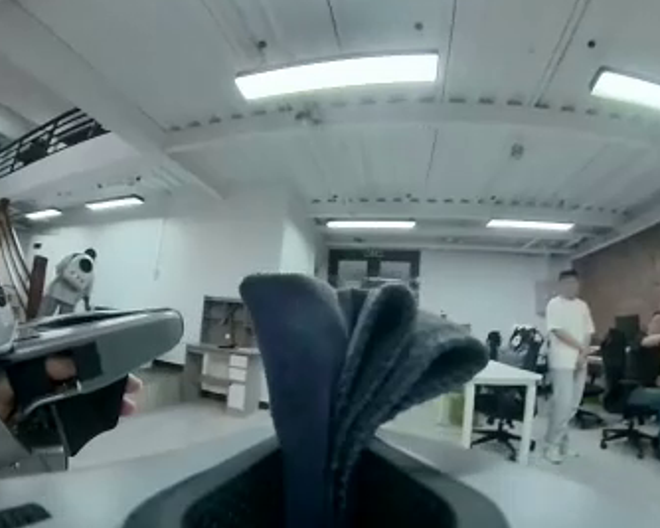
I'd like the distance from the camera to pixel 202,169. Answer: 348 centimeters
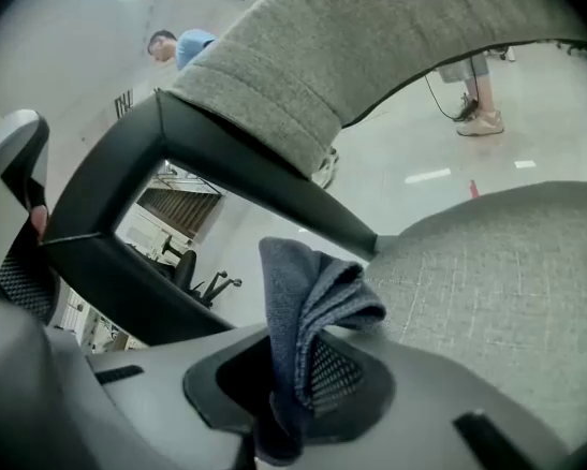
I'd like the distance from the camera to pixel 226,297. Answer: 116 centimeters
